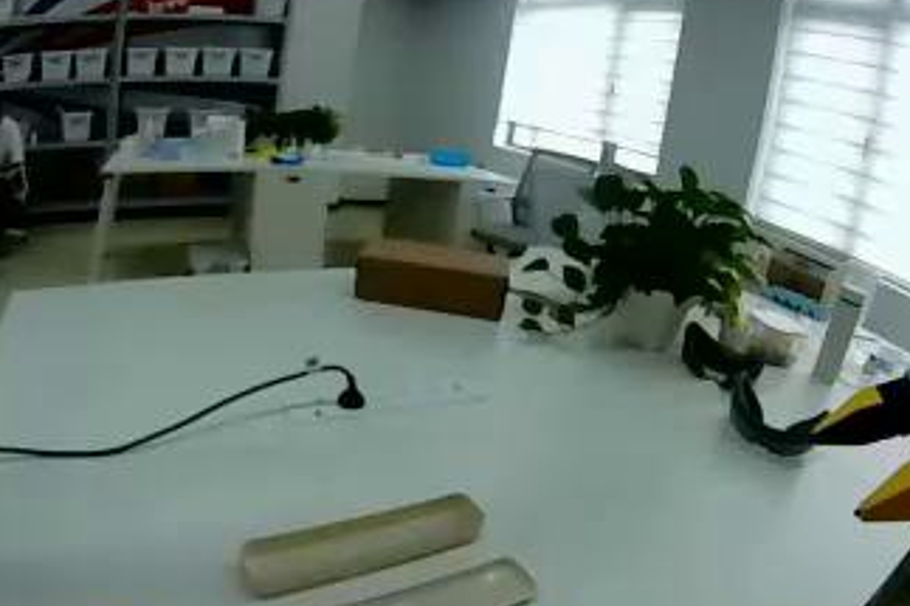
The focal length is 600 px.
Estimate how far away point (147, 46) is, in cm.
445.8
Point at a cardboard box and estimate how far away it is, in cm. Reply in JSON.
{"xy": [421, 277], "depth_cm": 114.7}
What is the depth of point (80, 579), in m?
0.44
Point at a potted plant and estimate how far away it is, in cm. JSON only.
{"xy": [671, 252], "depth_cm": 108.0}
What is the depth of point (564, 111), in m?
4.18
